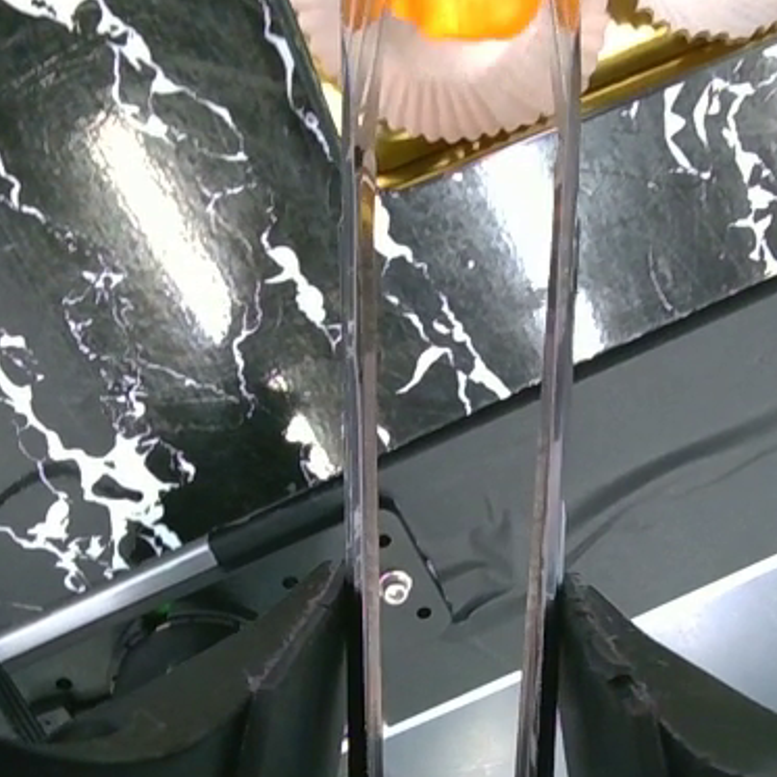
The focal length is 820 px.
Operator: Side offset from my fingertips to the gold tin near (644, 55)? Report lengths in centimeters.
Robot: 5.5 cm to the right.
Operator: What is the depth gap between the gripper fingertips and the gold tin, along the approach direction only? Report lengths in centimeters.
Robot: 17.5 cm.
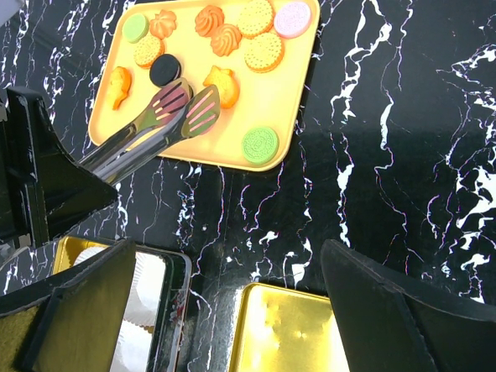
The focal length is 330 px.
Operator: Side offset from my fingertips to the round black cookie near (164, 70)? Report lengths in centimeters.
Robot: 8.6 cm to the left.
Operator: What is the depth gap between the gripper fingertips and the orange fish-shaped cookie near (221, 77), along the approach direction only? Report lengths in centimeters.
Robot: 29.4 cm.
